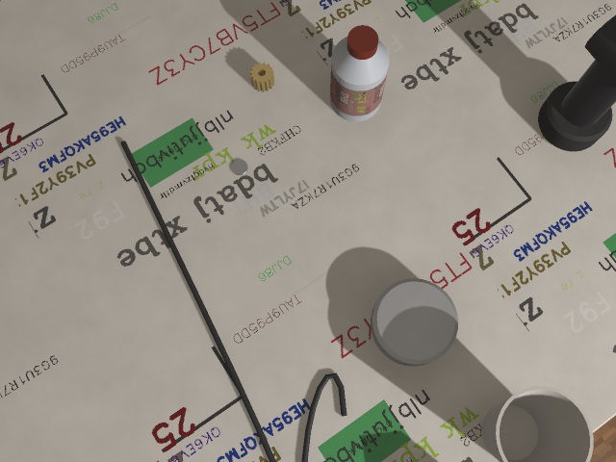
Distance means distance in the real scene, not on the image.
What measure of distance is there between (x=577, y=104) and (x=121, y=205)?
49.1cm

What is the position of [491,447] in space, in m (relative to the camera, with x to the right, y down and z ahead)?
(0.166, 0.196, 0.575)

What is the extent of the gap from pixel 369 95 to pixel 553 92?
208mm

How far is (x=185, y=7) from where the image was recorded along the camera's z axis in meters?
0.76

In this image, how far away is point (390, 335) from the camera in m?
0.62

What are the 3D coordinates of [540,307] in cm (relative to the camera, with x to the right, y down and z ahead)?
(24.3, 8.0, 66.1)

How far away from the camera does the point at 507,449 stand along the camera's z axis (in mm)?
620

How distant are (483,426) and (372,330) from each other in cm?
14.2

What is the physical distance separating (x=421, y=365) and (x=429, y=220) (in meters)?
0.16

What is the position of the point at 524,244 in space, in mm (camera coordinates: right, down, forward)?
(232, 15, 679)

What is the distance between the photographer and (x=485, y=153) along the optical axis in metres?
0.71

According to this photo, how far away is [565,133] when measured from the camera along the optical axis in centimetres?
67.8

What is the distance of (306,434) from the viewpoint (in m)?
0.62

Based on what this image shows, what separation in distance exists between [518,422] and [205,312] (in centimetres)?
33.2

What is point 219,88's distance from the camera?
73.4 centimetres

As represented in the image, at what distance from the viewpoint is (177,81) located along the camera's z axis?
0.74m

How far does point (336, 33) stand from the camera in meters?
0.75

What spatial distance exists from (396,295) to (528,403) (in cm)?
16.3
